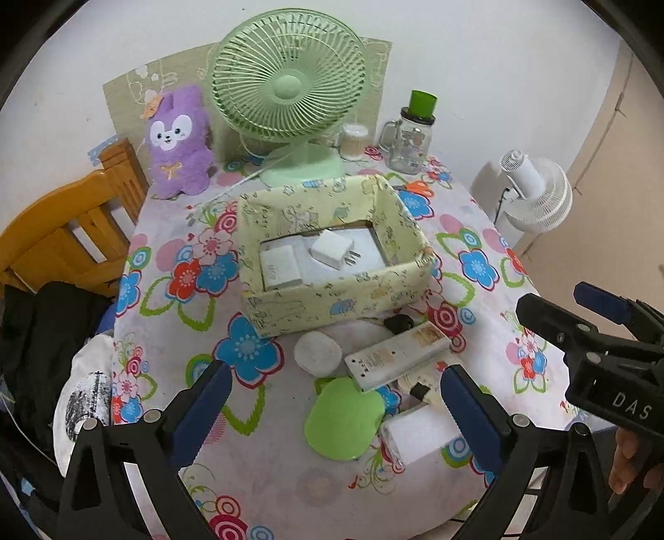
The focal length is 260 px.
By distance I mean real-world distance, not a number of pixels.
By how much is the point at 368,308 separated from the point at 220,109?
0.338 metres

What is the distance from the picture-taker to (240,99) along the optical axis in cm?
24.2

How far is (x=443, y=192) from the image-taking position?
18.94 inches

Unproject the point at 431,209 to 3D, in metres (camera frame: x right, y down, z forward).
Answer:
(0.185, -0.154, 0.444)

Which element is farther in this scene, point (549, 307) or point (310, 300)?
point (310, 300)

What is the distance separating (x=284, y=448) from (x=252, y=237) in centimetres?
24.7

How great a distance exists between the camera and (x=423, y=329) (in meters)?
0.293

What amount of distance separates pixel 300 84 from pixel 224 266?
0.268 m

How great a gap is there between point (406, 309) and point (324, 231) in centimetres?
15.4

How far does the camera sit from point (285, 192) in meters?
0.296

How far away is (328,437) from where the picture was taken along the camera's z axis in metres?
0.235

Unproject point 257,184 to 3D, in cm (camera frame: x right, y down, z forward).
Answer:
(-14.9, -20.5, 44.7)

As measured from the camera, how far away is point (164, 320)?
29.1 centimetres

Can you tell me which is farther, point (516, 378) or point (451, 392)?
point (516, 378)

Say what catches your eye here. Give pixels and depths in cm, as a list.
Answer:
- box [332,307]: 26.2 cm

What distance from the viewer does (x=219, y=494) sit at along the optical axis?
19.0cm

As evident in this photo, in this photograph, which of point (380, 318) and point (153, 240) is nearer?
point (380, 318)

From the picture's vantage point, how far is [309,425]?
0.241m
